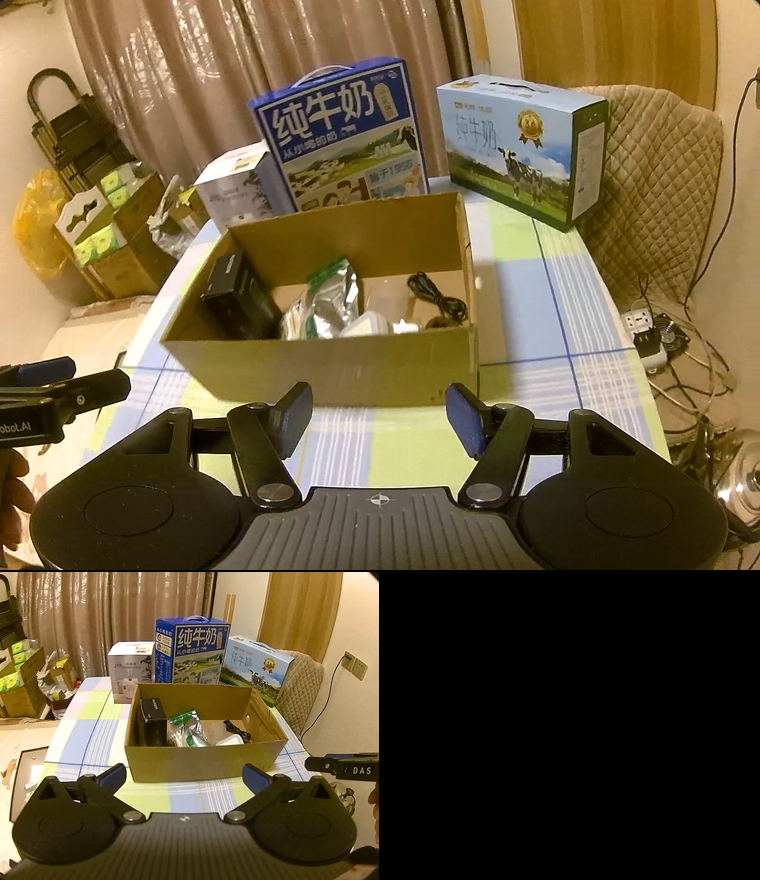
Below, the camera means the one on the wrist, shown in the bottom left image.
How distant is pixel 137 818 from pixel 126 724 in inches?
18.96

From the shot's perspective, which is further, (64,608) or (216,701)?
(64,608)

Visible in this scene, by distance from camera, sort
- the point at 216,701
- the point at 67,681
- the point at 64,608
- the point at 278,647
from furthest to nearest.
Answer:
1. the point at 64,608
2. the point at 67,681
3. the point at 278,647
4. the point at 216,701

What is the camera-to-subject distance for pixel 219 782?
0.395 m

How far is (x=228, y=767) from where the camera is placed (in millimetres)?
366

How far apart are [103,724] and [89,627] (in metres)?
1.260

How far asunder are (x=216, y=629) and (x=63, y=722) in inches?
22.49

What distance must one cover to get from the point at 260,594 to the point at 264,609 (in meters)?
0.088

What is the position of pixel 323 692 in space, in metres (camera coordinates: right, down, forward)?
(0.831, -0.178, 0.809)

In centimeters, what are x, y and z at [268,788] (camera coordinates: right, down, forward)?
(4.2, 3.3, 7.7)

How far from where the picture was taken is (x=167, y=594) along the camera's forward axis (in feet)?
3.809

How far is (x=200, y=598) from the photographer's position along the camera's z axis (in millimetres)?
1156

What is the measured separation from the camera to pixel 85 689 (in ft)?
2.059

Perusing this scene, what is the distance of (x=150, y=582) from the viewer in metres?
1.082

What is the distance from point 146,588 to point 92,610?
1.605 feet

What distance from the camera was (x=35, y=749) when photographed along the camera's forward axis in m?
0.561

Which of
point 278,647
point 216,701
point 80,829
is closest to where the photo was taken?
point 80,829

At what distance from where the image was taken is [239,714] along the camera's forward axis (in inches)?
21.78

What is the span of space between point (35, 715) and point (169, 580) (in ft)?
4.611

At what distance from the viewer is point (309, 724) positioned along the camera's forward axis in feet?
3.106

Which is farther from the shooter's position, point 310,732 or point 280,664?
point 310,732

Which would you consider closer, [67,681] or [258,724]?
[258,724]

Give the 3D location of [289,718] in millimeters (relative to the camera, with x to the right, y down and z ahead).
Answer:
(624, -24, 926)
